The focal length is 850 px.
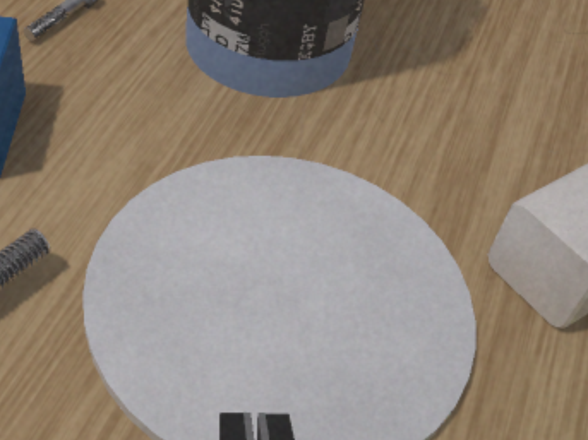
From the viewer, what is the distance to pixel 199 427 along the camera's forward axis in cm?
19.2

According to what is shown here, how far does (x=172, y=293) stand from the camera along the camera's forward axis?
21.5 centimetres

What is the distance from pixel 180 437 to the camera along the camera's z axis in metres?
0.19

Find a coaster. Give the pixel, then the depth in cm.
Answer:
(280, 314), 21.6 cm

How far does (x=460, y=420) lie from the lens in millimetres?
208

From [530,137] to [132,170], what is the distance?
0.13 metres

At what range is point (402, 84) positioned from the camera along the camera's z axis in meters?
0.29

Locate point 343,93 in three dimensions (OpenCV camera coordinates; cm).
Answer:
(1.6, -4.1, 28.2)

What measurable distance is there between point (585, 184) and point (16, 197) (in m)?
0.15

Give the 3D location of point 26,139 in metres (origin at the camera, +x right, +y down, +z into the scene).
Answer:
(-0.080, -0.024, 0.248)

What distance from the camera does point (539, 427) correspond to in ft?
0.69

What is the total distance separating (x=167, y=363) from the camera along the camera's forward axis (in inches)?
7.93

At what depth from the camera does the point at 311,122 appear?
27.0 centimetres
